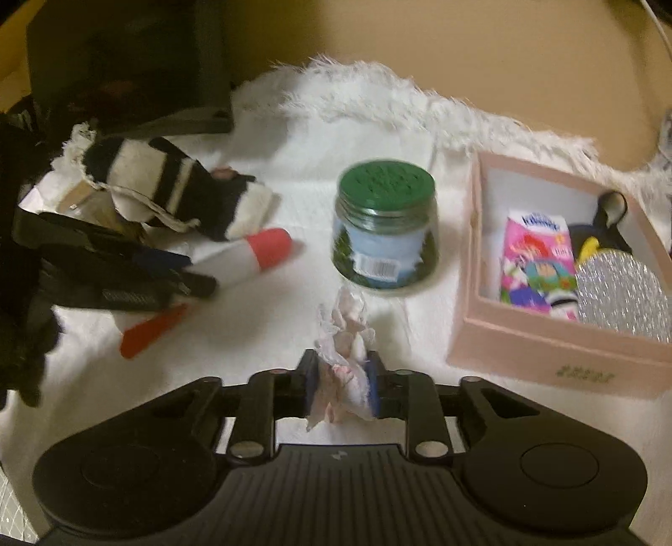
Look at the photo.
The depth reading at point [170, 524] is 3.3 cm.
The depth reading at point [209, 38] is 22.5 cm.
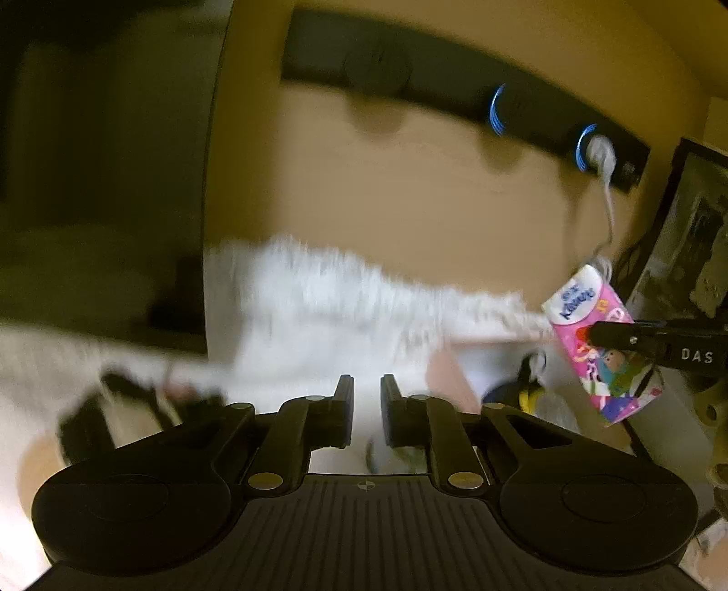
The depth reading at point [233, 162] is 31.3 cm.
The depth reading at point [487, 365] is 41.4 cm.
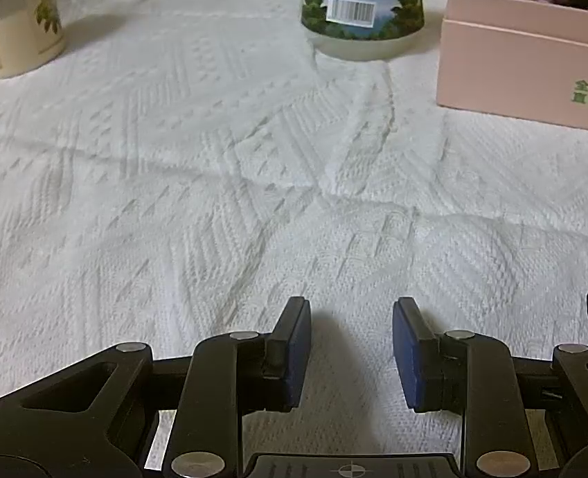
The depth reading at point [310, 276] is 19.0 cm.
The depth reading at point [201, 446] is 6.8 cm.
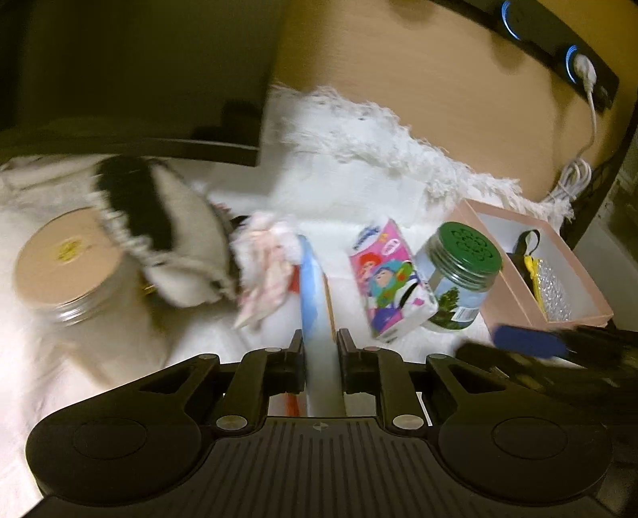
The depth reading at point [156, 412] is 5.7 cm.
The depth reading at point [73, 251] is 11.2 cm.
